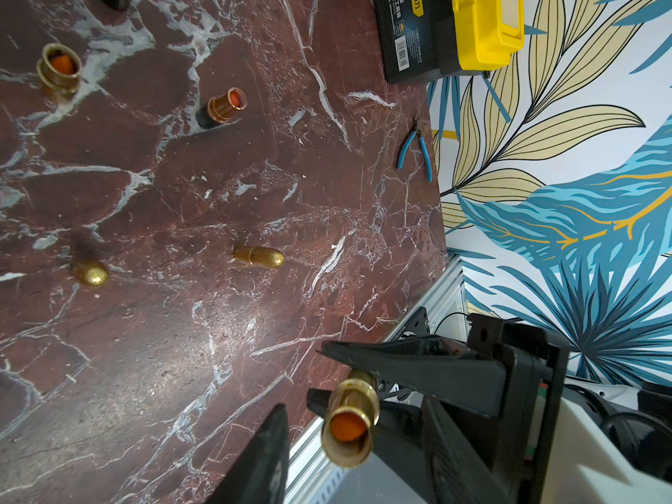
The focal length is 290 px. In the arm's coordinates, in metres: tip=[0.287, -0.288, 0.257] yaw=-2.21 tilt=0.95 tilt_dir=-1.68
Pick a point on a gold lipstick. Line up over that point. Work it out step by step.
Gold lipstick: at (349, 424)
Where the gripper would land: (349, 409)
Error right in the picture ≈ 0.001 m
Error up in the picture ≈ -0.006 m
Picture right, in the arm's axes = (cos(yaw), sin(yaw)) = (cos(-2.21), sin(-2.21)) = (-0.597, -0.803)
Picture up, in the arm's axes = (-sin(yaw), cos(yaw)) = (0.803, -0.597)
Move = error right × picture right + error up × picture up = 0.001 × (-0.597, -0.803) + (-0.006) × (0.803, -0.597) = (-0.005, 0.003) m
Target = tip + move = (0.287, -0.288) + (-0.005, 0.003) = (0.282, -0.285) m
Length of the move = √((-0.005)² + 0.003²) = 0.006 m
Lined up already (within 0.02 m)? 0.006 < 0.02, so yes
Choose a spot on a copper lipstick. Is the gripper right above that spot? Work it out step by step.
Copper lipstick: at (220, 107)
Where the gripper would land: (349, 409)
Error right in the picture ≈ 0.047 m (measured parallel to the ground, though from here the point appears left of the landing spot)
Error up in the picture ≈ 0.157 m
Picture right, in the arm's axes = (cos(yaw), sin(yaw)) = (cos(-2.21), sin(-2.21)) = (-0.597, -0.803)
Picture up, in the arm's axes = (-sin(yaw), cos(yaw)) = (0.803, -0.597)
Move = error right × picture right + error up × picture up = 0.047 × (-0.597, -0.803) + 0.157 × (0.803, -0.597) = (0.098, -0.131) m
Target = tip + move = (0.287, -0.288) + (0.098, -0.131) = (0.385, -0.419) m
Length of the move = √(0.098² + (-0.131)²) = 0.164 m
Lined up (within 0.02 m)? 0.164 ≥ 0.02, so no
